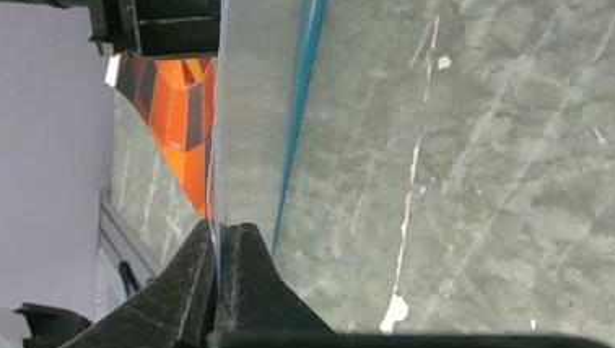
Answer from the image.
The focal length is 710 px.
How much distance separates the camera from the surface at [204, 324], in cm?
Around 9 cm.
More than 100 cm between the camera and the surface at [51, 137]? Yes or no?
no
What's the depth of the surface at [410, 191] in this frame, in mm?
Close to 351 mm.
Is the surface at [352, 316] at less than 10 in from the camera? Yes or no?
no
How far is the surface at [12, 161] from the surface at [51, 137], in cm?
Around 5 cm, point to point.
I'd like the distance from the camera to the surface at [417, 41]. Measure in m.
Roughly 0.34 m.
